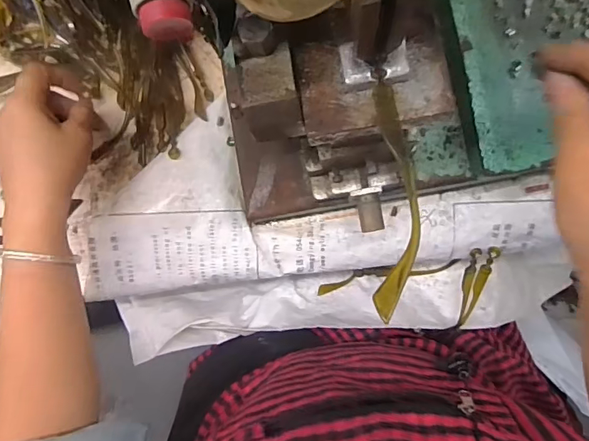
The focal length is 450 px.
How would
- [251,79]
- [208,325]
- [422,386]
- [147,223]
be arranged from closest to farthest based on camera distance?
[251,79], [422,386], [147,223], [208,325]

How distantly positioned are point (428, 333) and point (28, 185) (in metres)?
0.427

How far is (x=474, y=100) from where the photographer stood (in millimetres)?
364

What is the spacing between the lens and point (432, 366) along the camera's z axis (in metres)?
0.369

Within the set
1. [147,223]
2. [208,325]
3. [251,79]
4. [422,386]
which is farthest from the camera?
[208,325]

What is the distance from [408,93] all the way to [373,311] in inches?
12.83

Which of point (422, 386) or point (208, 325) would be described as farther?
point (208, 325)

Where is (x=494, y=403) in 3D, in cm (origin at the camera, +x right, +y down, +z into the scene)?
(14.6, 13.4, 33.0)

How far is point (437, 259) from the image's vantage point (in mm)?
446

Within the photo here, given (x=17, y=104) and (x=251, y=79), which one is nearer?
(x=251, y=79)

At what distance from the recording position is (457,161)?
0.393 meters

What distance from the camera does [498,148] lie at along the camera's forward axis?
363 mm

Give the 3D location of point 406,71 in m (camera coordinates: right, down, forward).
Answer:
(0.059, -0.079, 0.239)

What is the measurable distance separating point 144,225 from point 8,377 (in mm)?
164

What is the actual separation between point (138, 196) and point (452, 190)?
0.303m

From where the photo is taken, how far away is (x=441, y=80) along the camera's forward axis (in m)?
0.242

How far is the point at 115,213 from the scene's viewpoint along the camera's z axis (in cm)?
43.5

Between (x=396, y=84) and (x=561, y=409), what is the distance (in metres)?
0.453

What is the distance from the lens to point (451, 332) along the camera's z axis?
0.516m

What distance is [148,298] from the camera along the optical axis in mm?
530

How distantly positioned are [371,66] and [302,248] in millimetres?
229

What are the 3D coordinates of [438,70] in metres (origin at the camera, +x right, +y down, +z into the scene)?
(0.077, -0.081, 0.243)
